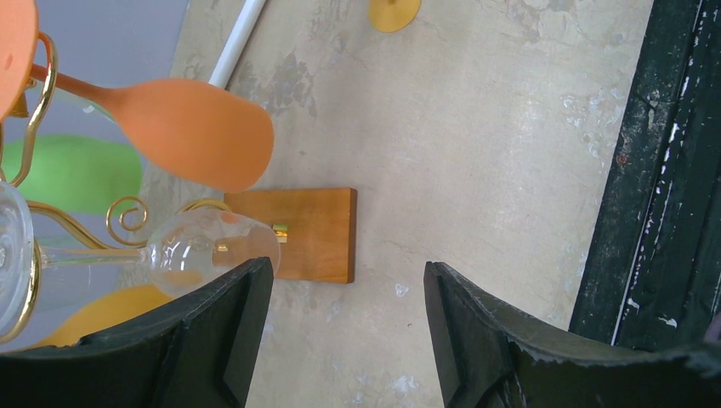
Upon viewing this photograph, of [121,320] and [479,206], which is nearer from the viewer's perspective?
[121,320]

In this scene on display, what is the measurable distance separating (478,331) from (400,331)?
371 mm

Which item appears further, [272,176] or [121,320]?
[272,176]

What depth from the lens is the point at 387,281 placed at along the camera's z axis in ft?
1.47

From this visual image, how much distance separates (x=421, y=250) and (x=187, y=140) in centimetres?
28.0

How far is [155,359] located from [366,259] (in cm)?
39.8

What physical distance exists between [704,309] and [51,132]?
0.81 meters

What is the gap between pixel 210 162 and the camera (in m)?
0.28

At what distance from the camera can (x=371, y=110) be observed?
48.3cm

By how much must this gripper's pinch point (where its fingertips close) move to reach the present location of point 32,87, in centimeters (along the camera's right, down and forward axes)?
(-15.7, -8.3, 3.1)

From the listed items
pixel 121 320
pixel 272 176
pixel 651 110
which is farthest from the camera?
pixel 272 176

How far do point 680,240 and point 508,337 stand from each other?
37.3 cm

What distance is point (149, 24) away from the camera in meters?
0.61

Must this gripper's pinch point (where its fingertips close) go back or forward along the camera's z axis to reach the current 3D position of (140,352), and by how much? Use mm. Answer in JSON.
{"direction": "back", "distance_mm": 84}

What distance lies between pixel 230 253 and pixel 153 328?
0.18m

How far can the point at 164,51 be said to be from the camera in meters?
0.65

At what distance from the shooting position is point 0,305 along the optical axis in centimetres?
16.2

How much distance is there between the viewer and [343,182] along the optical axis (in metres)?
0.49

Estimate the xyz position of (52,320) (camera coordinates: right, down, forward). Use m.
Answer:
(-0.507, 0.186, 0.588)

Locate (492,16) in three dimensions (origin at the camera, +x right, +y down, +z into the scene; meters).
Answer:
(0.151, -0.224, 0.431)

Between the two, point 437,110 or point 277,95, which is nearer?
point 437,110

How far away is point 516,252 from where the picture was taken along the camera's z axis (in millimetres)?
393

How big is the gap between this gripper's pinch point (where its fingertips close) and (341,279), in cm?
31.1

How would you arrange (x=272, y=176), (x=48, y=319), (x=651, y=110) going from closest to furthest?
(x=651, y=110), (x=272, y=176), (x=48, y=319)

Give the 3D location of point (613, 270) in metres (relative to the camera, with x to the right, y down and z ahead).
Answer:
(0.246, 0.065, 0.359)

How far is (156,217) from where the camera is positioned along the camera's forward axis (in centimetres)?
63.3

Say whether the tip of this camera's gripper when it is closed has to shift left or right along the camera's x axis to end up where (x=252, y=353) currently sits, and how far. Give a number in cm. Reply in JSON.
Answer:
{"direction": "left", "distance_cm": 3.2}
